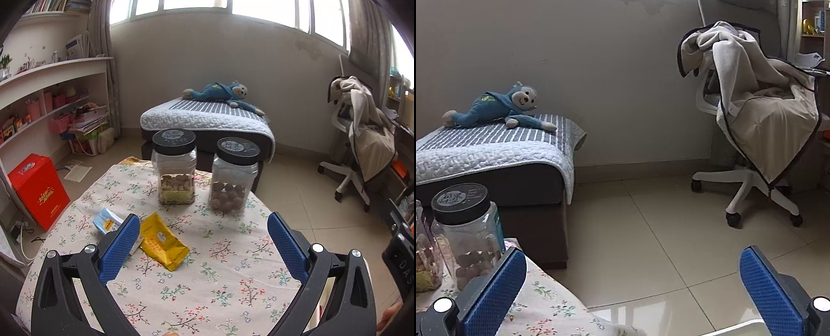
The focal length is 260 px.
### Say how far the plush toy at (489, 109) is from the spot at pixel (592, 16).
It's about 61.2cm.

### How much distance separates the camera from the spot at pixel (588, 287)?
Estimated at 70.4cm.

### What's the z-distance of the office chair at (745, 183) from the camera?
Close to 108.8cm.

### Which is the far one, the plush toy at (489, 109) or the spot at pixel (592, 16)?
Farther: the spot at pixel (592, 16)

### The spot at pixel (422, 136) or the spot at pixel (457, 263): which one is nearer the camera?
The spot at pixel (457, 263) is closer to the camera.

